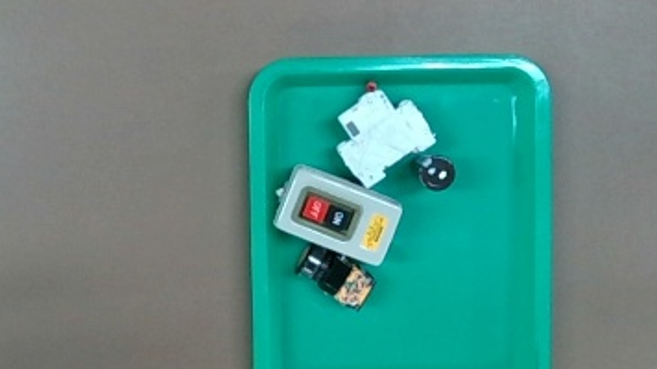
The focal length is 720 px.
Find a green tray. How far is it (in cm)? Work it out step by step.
Position in the image: (453, 329)
Edges: (251, 242), (549, 242)
Size in pixels = 549 - 251 = 298 px
Physical size: about 26.2 cm
Distance = focal length * physical size / size in pixels = 720 * 26.2 / 298 = 63.3 cm
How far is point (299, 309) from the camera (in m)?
0.66
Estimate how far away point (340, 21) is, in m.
0.64
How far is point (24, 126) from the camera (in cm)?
65.4
